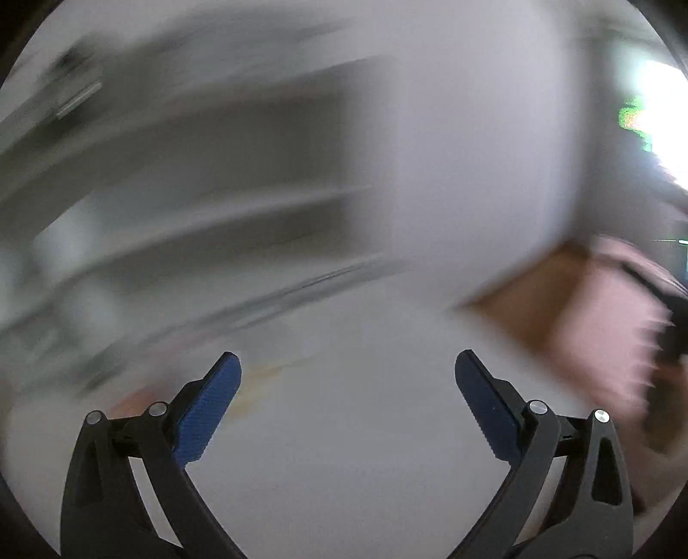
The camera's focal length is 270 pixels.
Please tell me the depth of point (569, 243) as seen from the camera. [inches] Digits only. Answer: 83.1
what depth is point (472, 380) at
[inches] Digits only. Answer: 3.5
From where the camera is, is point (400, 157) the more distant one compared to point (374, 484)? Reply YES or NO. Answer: YES
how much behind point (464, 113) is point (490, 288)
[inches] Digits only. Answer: 29.5
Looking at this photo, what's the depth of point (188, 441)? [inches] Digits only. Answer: 2.4
